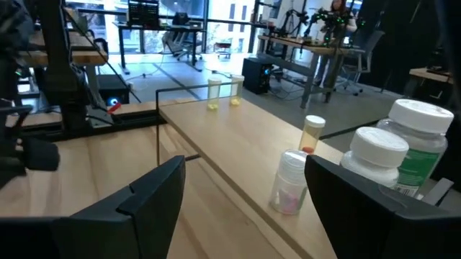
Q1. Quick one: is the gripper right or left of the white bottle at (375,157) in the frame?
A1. left

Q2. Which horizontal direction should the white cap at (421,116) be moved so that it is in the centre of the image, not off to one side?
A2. left

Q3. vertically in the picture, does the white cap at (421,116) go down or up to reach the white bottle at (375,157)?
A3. down

